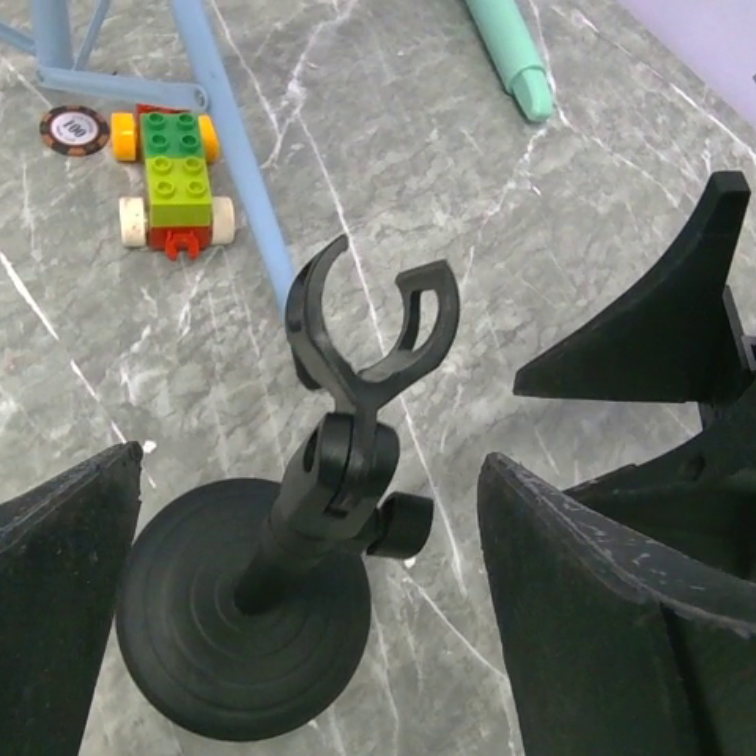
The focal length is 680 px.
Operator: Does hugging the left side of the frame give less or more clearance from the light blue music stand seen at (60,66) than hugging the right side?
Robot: less
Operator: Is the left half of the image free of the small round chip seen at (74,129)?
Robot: no
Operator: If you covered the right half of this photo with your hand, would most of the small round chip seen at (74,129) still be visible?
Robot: yes
